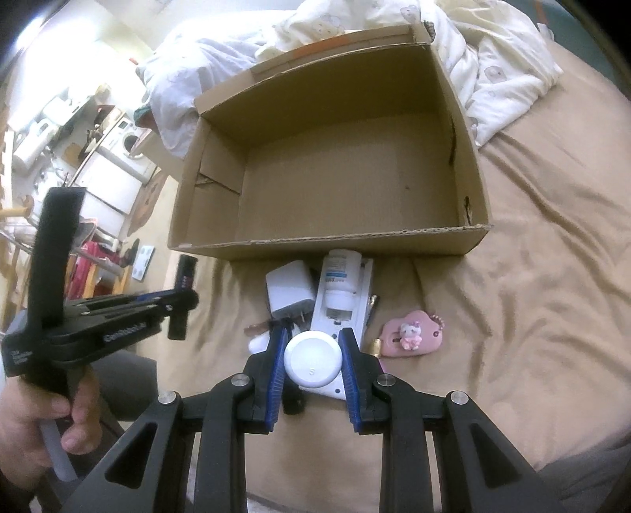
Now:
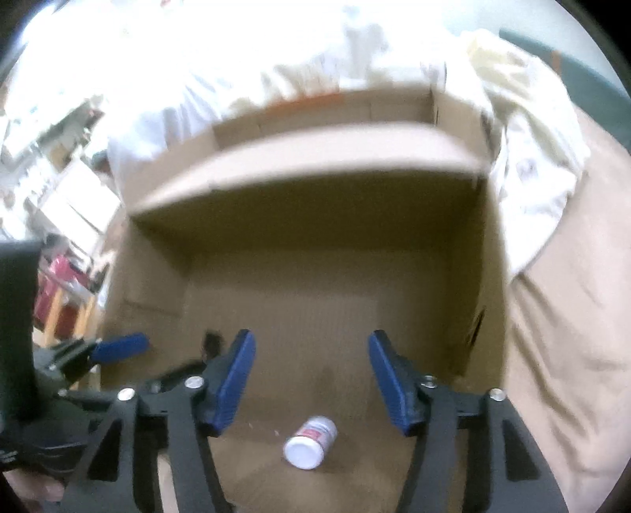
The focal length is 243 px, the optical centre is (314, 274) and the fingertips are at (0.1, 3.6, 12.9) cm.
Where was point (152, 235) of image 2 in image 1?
[216, 130]
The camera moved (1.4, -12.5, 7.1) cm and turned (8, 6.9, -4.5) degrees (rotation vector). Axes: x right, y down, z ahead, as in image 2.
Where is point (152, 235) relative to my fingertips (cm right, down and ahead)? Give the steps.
Match in image 1: (216, 130)
Lens distortion: too large to triangulate
Estimated depth ≈ 19.9 cm
Right of the camera ≈ -16.0 cm
Down from the camera ≈ -3.8 cm
From the fingertips = (right, down, depth) - fingertips = (-16.0, -3.8, 19.9) - (0.1, 3.6, 12.9) = (-16.1, -7.4, 7.0) cm
Would the fingertips close on that exact spot? no
